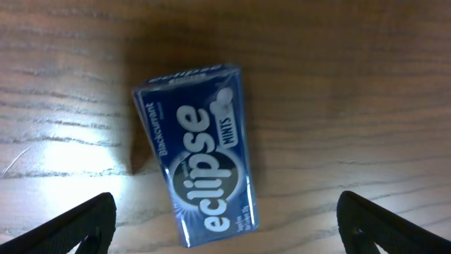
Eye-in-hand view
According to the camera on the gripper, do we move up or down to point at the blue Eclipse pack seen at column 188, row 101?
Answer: Up.
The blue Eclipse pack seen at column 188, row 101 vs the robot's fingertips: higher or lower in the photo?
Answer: Higher.
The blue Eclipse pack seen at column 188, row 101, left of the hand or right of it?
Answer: Left.
